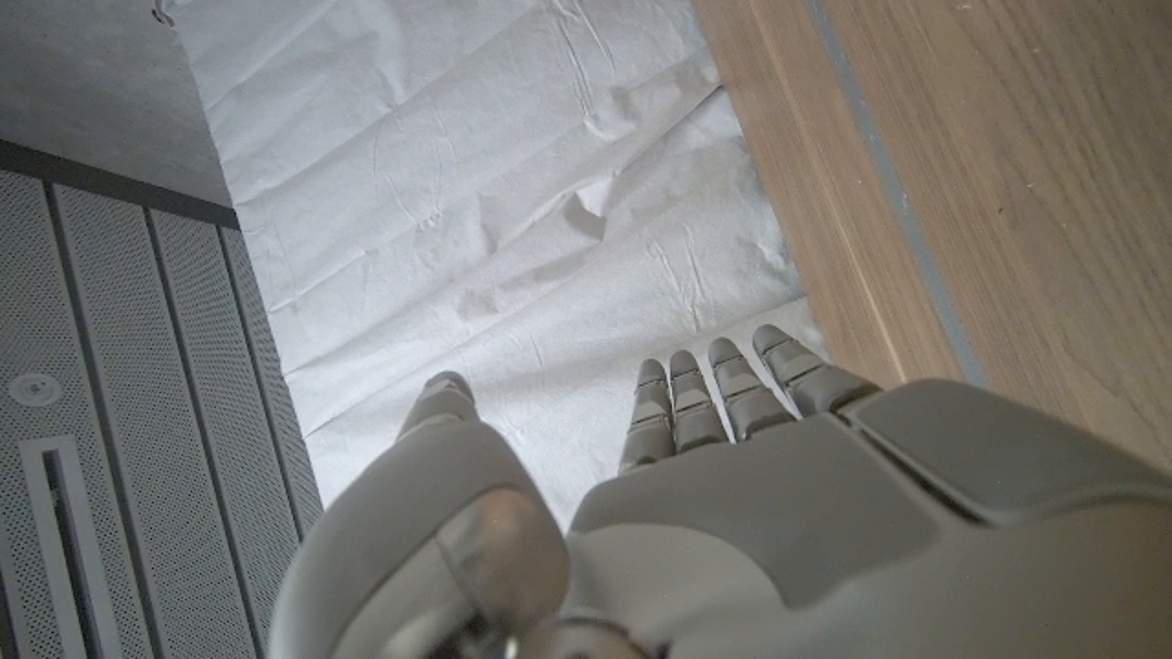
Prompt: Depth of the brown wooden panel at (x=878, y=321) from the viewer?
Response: 37.7 centimeters

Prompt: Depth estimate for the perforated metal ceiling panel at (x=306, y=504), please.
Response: 141.6 centimeters

